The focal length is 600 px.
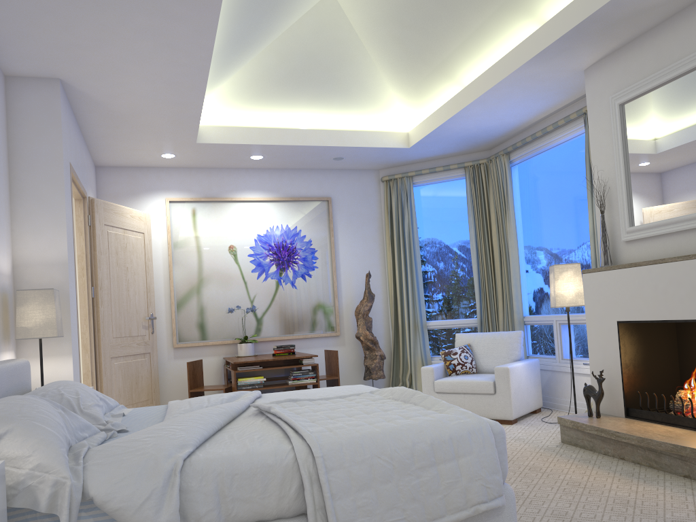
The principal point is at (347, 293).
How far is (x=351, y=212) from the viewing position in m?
6.45

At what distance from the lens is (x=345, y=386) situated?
355 centimetres

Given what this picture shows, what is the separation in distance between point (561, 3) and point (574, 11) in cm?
27

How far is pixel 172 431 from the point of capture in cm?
204

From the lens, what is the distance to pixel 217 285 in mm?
5981

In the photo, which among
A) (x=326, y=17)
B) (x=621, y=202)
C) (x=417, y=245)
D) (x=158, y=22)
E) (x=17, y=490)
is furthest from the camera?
(x=417, y=245)

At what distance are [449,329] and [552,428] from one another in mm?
1950

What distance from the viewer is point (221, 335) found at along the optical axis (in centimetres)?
596

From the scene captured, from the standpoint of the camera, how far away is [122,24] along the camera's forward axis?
3.11 meters

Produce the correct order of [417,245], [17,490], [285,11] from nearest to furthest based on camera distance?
[17,490] < [285,11] < [417,245]

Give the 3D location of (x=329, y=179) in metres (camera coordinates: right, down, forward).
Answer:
(-0.20, -1.22, 6.40)

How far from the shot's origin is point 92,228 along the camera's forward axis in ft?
16.0

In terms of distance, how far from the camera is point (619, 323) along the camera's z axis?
3.79 meters

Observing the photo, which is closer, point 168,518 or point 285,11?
point 168,518

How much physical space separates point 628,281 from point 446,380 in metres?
1.78

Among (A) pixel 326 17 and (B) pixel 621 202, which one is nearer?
(B) pixel 621 202

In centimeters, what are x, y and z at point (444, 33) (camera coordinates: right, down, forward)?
(71, -191, 443)

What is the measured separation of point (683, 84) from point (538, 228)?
2.20m

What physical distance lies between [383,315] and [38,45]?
4.14m

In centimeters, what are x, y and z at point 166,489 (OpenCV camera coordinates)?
(-53, 57, 176)

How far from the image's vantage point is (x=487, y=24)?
414 cm

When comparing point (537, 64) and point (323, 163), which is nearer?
point (537, 64)

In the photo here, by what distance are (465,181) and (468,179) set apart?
0.10ft
